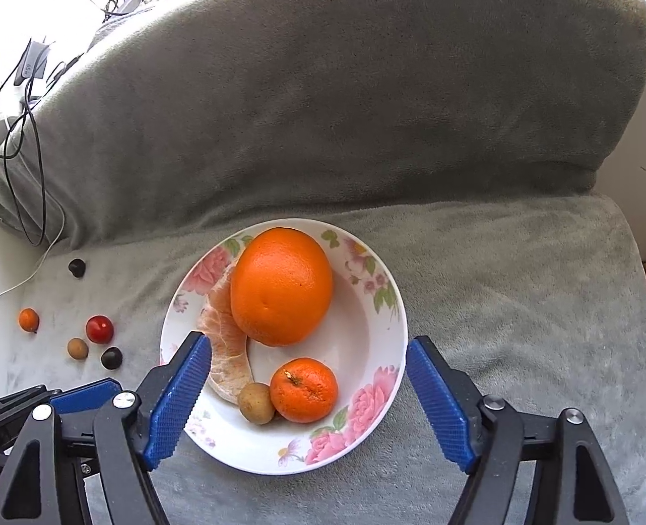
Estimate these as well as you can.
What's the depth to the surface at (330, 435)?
Roughly 6.5 in.

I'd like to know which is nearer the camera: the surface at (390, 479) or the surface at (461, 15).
The surface at (461, 15).

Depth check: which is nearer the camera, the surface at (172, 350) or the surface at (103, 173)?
The surface at (172, 350).

